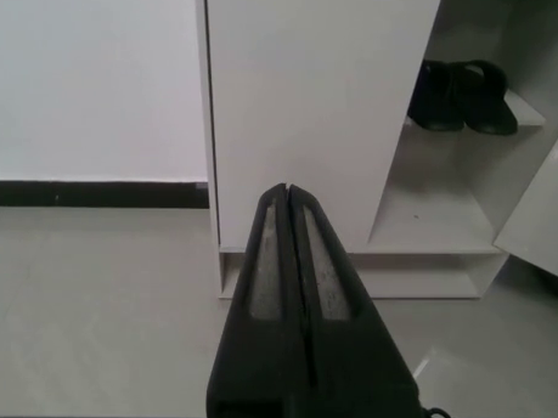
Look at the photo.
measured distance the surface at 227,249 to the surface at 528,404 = 23.2 in
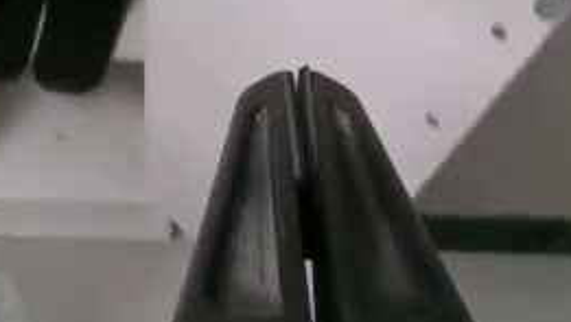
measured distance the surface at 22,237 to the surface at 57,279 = 3.3 in
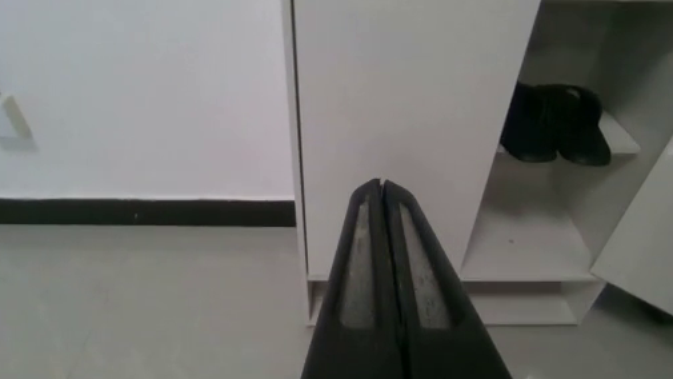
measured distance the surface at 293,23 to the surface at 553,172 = 27.8 in
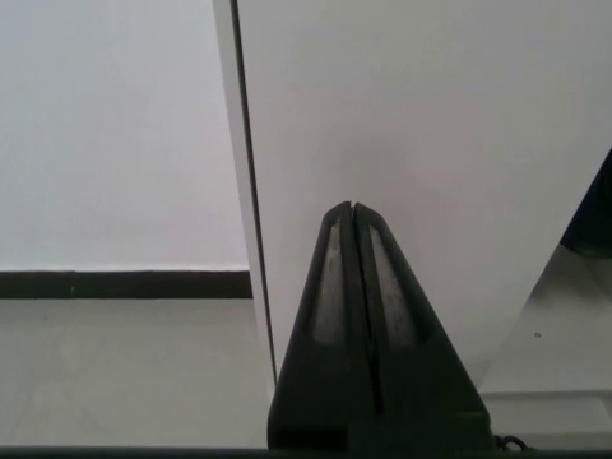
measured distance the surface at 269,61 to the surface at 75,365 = 27.7 in
